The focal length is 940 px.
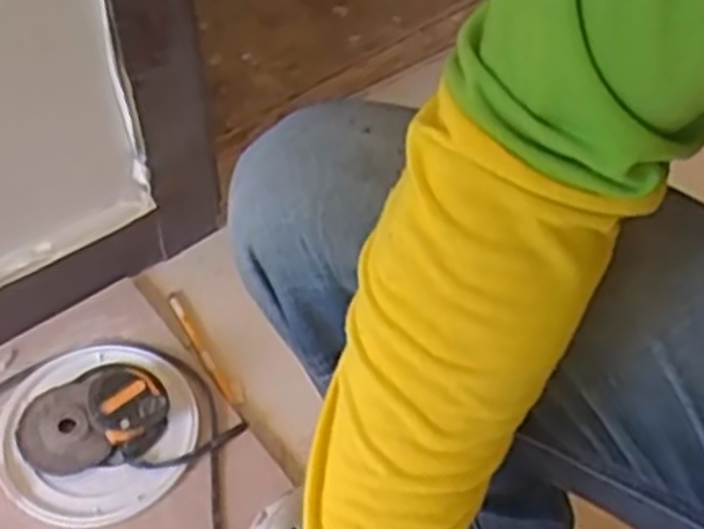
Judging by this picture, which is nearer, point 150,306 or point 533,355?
point 533,355

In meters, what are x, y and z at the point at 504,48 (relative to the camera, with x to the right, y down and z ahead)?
(0.055, -0.078, 0.339)

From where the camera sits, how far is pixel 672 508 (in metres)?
0.468

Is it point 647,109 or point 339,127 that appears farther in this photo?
point 339,127

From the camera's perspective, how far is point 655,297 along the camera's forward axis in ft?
1.458

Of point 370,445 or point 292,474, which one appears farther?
point 292,474

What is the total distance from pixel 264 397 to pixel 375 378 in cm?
47.5

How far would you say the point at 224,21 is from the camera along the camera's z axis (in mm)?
1206

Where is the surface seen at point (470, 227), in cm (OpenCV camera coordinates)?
(4.4, -1.4, 35.4)

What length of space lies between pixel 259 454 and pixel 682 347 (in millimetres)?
454

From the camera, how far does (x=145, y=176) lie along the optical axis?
86.5 cm

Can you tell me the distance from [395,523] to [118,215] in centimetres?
57.4

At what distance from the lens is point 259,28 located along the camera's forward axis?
1.219 meters

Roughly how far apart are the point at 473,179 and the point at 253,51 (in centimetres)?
88.7

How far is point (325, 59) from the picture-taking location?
118.0 centimetres

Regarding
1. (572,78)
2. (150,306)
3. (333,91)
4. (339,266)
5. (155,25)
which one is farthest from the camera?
(333,91)

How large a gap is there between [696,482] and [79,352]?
1.917ft

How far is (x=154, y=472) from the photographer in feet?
2.591

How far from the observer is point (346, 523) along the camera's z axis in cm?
37.2

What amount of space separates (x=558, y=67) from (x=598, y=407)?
196mm

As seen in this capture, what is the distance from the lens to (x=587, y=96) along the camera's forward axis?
311 mm

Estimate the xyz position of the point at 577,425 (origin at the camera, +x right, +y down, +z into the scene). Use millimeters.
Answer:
(108, 77, 453)

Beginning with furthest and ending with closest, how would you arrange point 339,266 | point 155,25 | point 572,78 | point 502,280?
point 155,25
point 339,266
point 502,280
point 572,78
